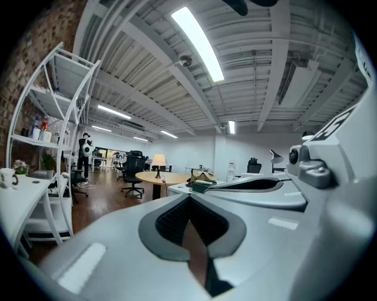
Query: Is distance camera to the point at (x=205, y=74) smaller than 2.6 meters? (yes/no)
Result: Yes.
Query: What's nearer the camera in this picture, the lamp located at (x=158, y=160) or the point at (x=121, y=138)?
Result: The lamp located at (x=158, y=160).
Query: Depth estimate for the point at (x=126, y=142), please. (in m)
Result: 5.38 meters.
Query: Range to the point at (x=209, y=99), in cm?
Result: 260 centimeters.
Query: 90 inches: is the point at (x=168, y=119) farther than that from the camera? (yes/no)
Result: Yes.
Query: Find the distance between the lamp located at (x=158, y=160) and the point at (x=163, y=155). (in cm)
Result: 11 centimeters.
